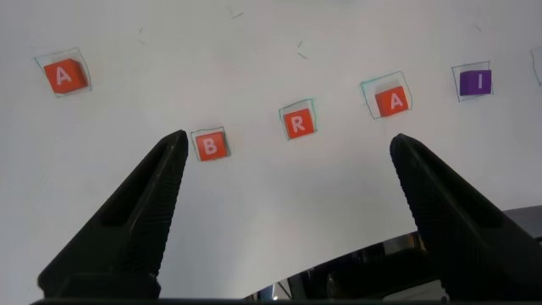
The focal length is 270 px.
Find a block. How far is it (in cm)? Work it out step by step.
Position in the image: (475, 80)
Opposite edges: (475, 70), (475, 94)
Span in the image = 94 - 70 = 24 px
Physical span ~ 2.9 cm
Depth = focal length * physical span / span in the image = 270 * 2.9 / 24 = 32.6 cm
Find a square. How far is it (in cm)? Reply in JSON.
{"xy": [377, 85], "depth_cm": 33.9}
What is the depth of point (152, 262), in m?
0.089
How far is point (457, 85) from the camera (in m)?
0.348
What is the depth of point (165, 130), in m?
0.322
